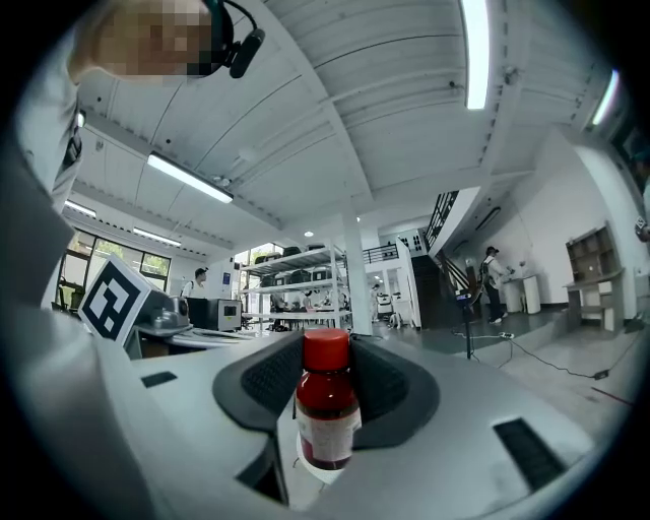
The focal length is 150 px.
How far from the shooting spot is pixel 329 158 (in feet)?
5.847

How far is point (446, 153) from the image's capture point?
1561 millimetres

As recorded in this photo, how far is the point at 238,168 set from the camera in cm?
174.2

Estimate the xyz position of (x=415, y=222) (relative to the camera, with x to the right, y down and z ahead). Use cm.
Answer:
(504.4, -184.8, 775.4)

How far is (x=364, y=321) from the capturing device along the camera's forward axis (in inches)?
77.12

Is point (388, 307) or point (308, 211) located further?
point (388, 307)

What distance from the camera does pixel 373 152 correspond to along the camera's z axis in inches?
66.48

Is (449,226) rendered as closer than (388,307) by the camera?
Yes

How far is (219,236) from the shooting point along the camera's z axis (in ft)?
11.605

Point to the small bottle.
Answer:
[327,406]

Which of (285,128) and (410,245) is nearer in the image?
(285,128)

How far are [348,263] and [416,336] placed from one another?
6.983ft

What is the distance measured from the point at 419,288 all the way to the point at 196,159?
4881 millimetres

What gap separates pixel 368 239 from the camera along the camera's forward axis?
8263mm

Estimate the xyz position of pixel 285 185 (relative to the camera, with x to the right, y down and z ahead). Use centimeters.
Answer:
(-60.1, -107.7, 218.1)

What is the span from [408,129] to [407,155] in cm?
41.0

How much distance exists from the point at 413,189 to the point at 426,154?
0.569 m

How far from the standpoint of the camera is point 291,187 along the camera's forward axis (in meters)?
2.247
